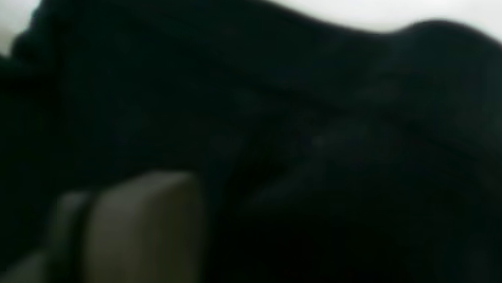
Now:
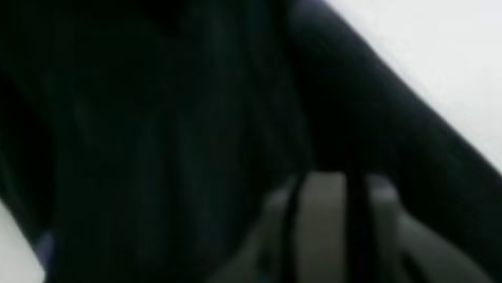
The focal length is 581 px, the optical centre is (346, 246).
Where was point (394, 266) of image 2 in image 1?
on the gripper
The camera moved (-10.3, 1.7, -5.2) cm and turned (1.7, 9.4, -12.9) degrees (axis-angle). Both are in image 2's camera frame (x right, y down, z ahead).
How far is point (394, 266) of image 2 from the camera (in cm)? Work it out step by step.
Same point in image 1: it moves with the camera, so can't triangulate
Depth by eye ≈ 9.4 cm
